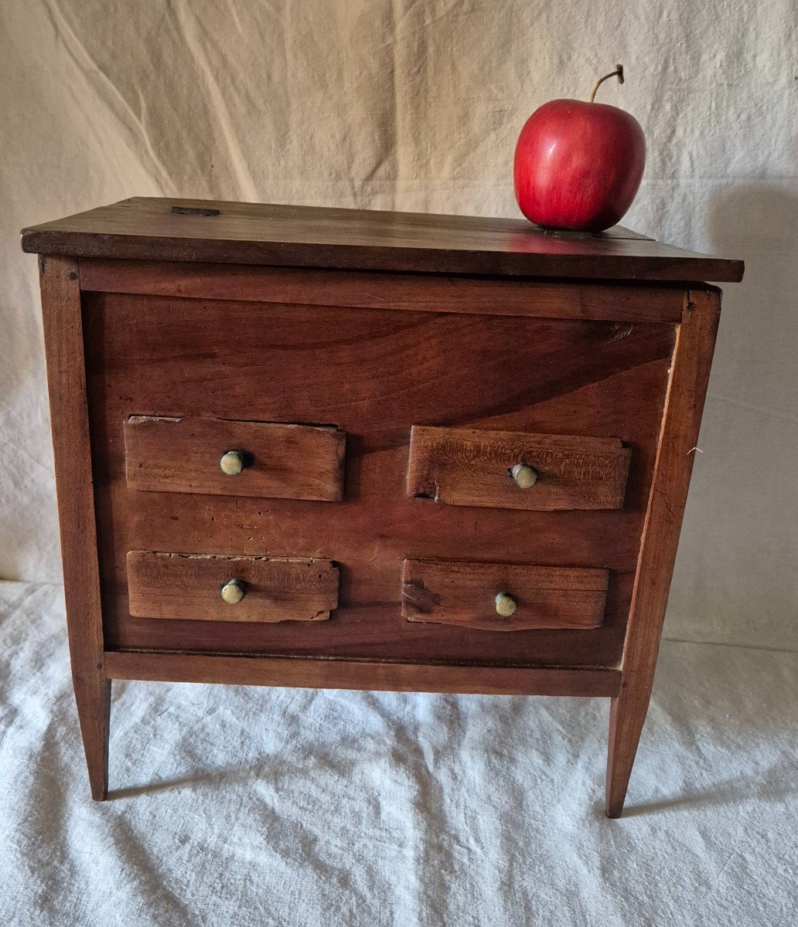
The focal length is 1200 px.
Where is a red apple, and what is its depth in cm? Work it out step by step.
Pixel: (579, 163)
Opposite edges: (542, 224), (622, 69)
Size in pixels = √((622 - 542)² + (224 - 69)²) = 174 px
True size ≈ 10.9 cm
Depth = focal length × true size / size in pixels = 1200 × 10.9 / 174 = 75.2 cm
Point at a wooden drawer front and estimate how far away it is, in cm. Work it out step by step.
Pixel: (498, 458)
Opposite edges: (409, 463), (626, 474)
Size in pixels = √((626 - 409)² + (474 - 463)²) = 217 px
True size ≈ 12.3 cm
Depth = focal length × true size / size in pixels = 1200 × 12.3 / 217 = 68.0 cm
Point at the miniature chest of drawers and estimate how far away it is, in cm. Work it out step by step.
Pixel: (367, 449)
Opposite edges: (56, 432), (690, 465)
Size in pixels = √((690 - 56)² + (465 - 432)²) = 635 px
True size ≈ 36.0 cm
Depth = focal length × true size / size in pixels = 1200 × 36.0 / 635 = 68.0 cm
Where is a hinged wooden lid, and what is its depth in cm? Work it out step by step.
Pixel: (367, 241)
Opposite edges: (28, 230), (741, 263)
Size in pixels = √((741 - 28)² + (263 - 230)²) = 714 px
True size ≈ 38.1 cm
Depth = focal length × true size / size in pixels = 1200 × 38.1 / 714 = 64.0 cm
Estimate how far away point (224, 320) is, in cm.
65.3
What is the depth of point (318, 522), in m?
0.699
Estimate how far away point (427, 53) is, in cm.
88.5
